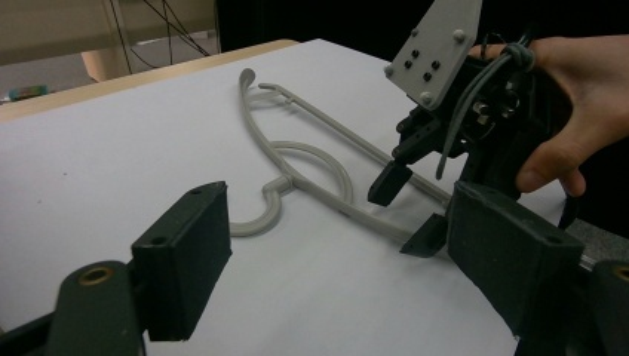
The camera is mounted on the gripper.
Question: I want the one farther from the camera, point 174,252 or point 9,117.
(1) point 174,252
(2) point 9,117
Answer: 2

Question: How far into the scene is point 160,171, counting from the camera?
(1) 726 millimeters
(2) 472 millimeters
(3) 307 millimeters
(4) 1118 millimeters
Answer: 3

Question: How far from the camera would you say point 557,318 is?
(1) 29 millimeters
(2) 70 millimeters
(3) 19 millimeters
(4) 45 millimeters
Answer: 2

Question: Tell me by how much point 373,172 is farther from the camera than point 528,248.
(1) 263 millimeters
(2) 879 millimeters
(3) 480 millimeters
Answer: 1

Question: is point 230,319 closer than 100 millimeters to the camera
(1) No
(2) Yes
Answer: 1

Question: For the log: distance between point 373,172 and point 9,117?
(1) 441 millimeters
(2) 312 millimeters
Answer: 1

